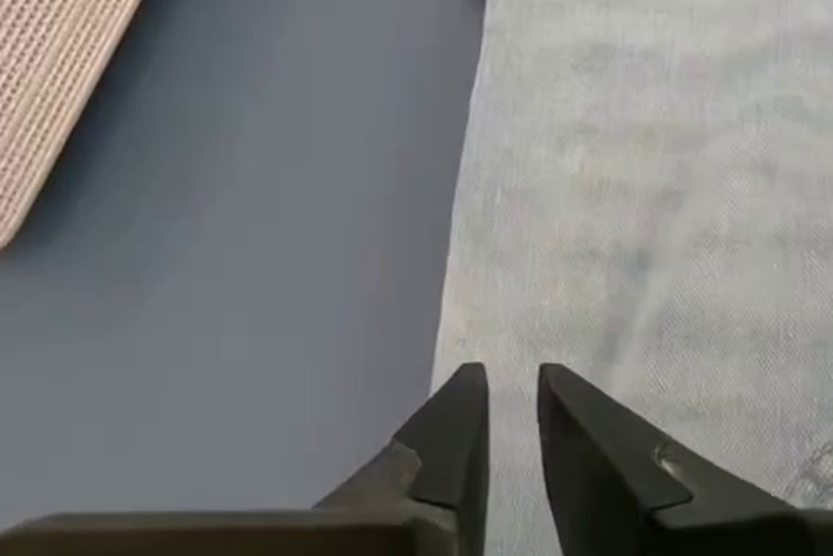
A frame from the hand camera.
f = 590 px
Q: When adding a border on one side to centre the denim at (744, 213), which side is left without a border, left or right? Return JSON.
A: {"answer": "left"}
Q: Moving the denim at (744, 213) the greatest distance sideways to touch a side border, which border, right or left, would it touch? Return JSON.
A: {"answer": "left"}
